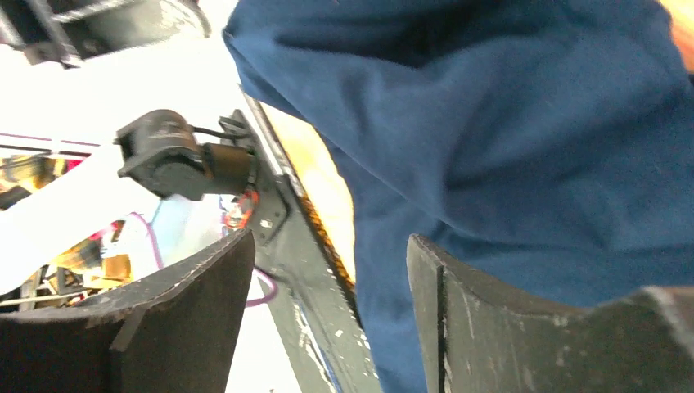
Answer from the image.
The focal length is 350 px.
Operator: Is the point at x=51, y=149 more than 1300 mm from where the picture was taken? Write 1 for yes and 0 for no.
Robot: 0
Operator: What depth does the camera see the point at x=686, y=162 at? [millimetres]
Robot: It's roughly 169 mm from the lens.
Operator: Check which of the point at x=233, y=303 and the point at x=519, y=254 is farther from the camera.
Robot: It would be the point at x=519, y=254.
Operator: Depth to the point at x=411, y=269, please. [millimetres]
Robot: Looks like 140 mm.
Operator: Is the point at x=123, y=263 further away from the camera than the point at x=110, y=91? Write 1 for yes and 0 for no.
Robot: 1
